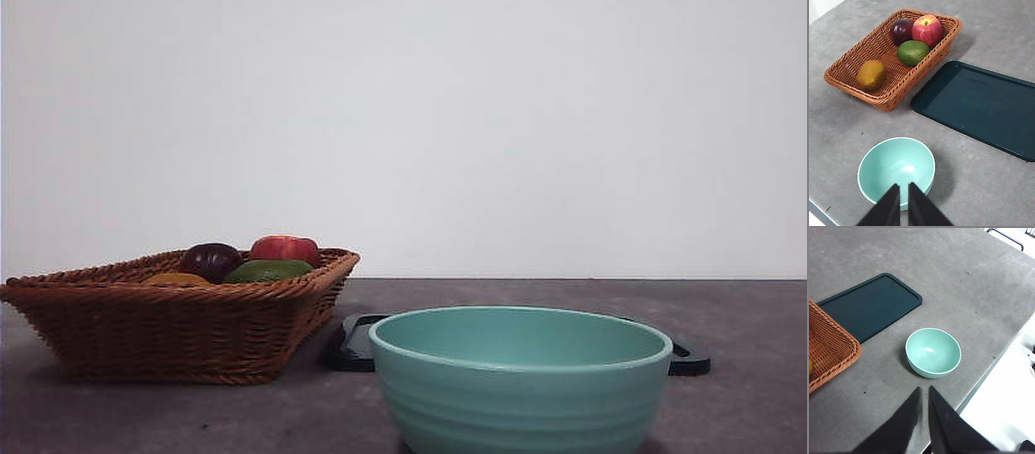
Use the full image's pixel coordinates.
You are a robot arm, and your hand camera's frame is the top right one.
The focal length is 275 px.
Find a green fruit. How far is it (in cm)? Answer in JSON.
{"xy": [913, 52], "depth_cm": 58.8}
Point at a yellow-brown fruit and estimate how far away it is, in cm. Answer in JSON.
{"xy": [871, 74], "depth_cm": 57.1}
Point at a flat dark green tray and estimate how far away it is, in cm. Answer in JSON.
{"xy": [995, 108], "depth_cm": 51.1}
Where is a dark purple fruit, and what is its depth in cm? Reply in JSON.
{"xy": [900, 30], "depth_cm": 63.1}
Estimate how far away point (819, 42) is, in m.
0.810
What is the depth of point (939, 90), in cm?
57.2
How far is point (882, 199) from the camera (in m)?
0.105
